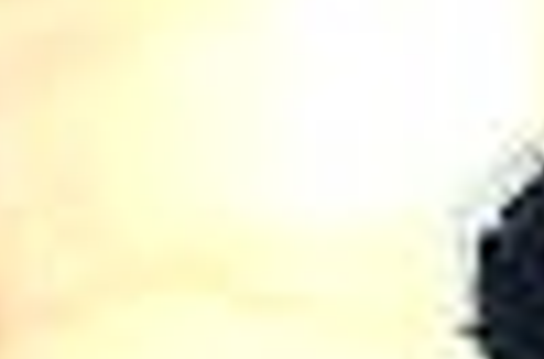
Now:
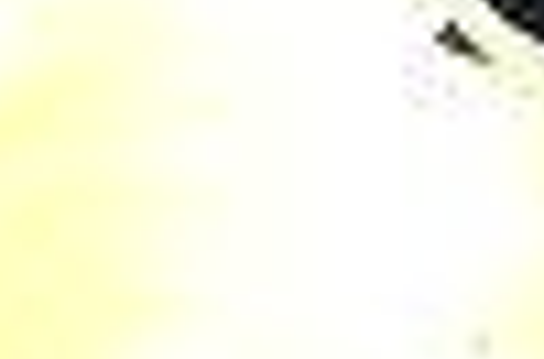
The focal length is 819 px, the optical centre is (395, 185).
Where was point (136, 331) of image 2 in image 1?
[184, 22]
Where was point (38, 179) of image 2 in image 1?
out of view
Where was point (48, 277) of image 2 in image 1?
out of view
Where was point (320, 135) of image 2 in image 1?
out of view
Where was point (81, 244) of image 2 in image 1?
out of view
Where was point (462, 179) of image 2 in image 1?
out of view
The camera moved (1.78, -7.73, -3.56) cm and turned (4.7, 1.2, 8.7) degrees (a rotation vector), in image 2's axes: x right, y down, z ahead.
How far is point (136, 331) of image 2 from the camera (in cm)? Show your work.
In image 1: (184, 22)
Lens distortion: too large to triangulate
Estimated depth ≈ 30.4 cm
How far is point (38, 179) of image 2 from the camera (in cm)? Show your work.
In image 1: out of view, so can't triangulate
Estimated depth ≈ 33.1 cm
